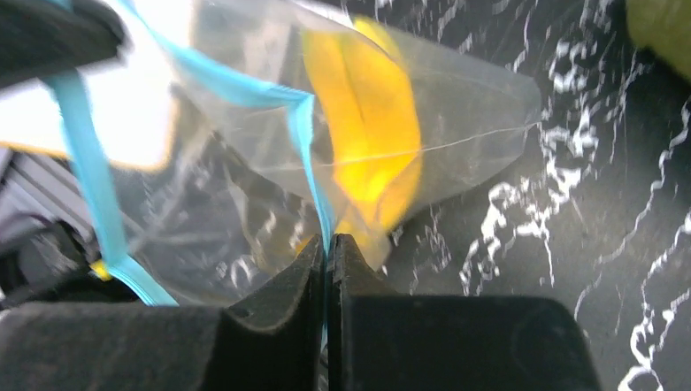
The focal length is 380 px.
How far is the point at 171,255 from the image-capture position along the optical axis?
440 mm

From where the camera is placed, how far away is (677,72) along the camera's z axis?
0.970 ft

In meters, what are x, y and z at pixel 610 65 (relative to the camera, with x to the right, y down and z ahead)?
(0.220, -0.107, 0.312)

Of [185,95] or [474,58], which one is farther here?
[185,95]

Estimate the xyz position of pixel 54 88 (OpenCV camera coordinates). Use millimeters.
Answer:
(-104, -38, 136)

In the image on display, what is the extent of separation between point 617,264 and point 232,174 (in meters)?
0.370

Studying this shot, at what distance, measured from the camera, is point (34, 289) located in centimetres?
31.2

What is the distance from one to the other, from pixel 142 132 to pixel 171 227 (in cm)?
11.2

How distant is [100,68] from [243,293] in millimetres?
314

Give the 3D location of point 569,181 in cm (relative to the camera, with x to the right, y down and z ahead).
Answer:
(18.5, -1.1, 31.3)

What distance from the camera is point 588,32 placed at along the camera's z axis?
0.321 m

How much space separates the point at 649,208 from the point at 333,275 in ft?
1.002

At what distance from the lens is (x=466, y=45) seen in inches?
13.99

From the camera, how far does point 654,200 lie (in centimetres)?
29.1

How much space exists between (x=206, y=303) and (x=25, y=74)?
0.337m

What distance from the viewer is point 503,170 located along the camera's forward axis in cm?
33.2

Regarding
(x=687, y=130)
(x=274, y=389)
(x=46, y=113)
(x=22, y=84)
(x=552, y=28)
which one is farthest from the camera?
(x=46, y=113)

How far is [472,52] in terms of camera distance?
0.352 meters

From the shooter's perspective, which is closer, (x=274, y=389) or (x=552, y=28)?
(x=274, y=389)

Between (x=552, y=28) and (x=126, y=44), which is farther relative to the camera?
(x=552, y=28)

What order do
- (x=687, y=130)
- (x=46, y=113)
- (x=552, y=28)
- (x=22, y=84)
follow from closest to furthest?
1. (x=22, y=84)
2. (x=687, y=130)
3. (x=552, y=28)
4. (x=46, y=113)

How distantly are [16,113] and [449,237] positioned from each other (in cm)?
44.8

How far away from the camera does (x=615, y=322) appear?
0.954 ft
